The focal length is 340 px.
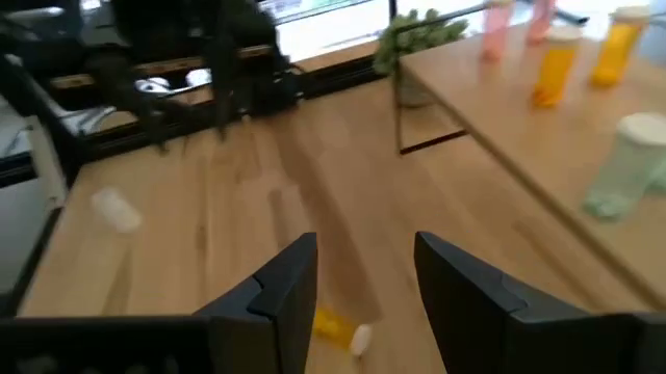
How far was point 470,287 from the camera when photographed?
0.230 feet

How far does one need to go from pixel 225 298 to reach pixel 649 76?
15.88 inches

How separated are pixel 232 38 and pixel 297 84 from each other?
36.4 centimetres

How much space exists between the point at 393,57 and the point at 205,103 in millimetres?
368

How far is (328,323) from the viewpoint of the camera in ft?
1.082

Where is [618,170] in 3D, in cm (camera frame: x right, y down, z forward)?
(15.4, -0.9, 18.4)

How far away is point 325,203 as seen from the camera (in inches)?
17.77

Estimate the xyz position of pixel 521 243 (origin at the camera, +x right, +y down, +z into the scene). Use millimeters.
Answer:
(200, 62, 367)

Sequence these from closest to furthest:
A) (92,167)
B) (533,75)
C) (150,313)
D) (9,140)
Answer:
(533,75) < (150,313) < (92,167) < (9,140)

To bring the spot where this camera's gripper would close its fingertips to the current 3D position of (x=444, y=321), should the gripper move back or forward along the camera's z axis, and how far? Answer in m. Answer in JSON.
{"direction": "back", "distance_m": 0.025}

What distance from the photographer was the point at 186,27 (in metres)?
0.269

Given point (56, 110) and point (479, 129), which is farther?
point (56, 110)

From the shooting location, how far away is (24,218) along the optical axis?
1.701ft

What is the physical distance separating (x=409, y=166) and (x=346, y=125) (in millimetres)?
149

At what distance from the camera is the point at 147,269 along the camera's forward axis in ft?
1.358

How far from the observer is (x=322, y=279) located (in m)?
0.371

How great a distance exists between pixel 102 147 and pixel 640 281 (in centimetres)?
73.8

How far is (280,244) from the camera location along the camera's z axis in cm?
41.3

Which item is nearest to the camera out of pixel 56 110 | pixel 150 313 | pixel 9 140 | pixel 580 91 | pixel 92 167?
pixel 580 91

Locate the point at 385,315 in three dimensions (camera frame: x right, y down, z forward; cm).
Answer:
(4.6, 12.7, 33.3)

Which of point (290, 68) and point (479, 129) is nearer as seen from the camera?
point (479, 129)

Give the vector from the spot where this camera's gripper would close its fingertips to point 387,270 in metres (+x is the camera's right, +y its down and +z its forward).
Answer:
(0.042, 0.073, 0.259)

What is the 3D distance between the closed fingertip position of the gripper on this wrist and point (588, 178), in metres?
0.203

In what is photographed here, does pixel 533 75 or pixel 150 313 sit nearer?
pixel 533 75

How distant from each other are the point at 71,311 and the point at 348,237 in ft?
1.094

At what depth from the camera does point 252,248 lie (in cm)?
41.5

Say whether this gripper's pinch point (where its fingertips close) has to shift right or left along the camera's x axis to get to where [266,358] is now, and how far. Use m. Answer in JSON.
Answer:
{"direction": "left", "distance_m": 0.022}
